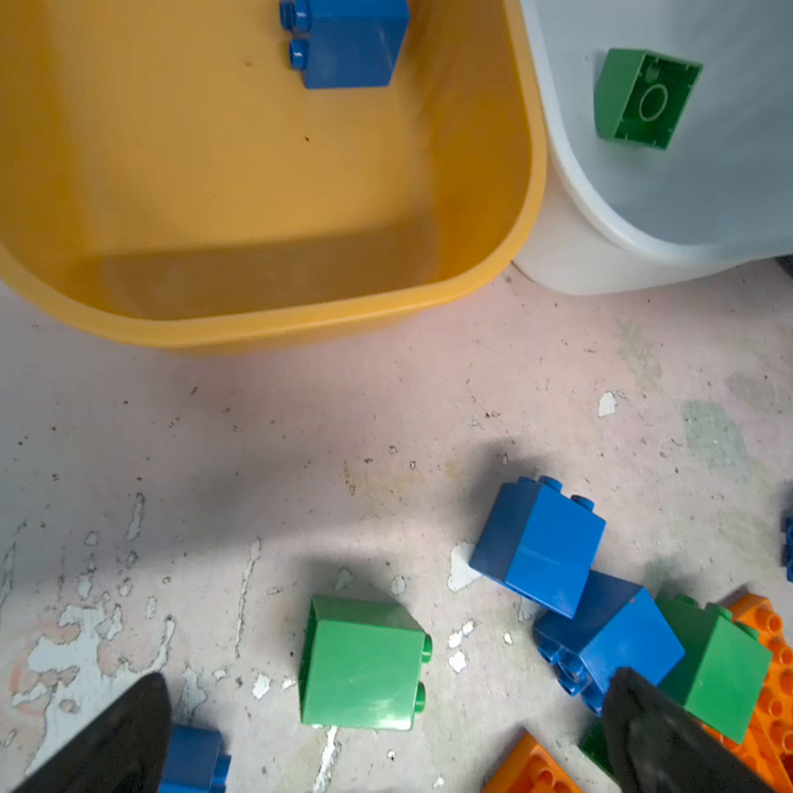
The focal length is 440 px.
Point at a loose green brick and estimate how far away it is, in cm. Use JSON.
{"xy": [361, 663], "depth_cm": 14.9}
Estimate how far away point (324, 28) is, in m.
0.164
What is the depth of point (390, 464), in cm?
19.1
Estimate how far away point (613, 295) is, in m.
0.222
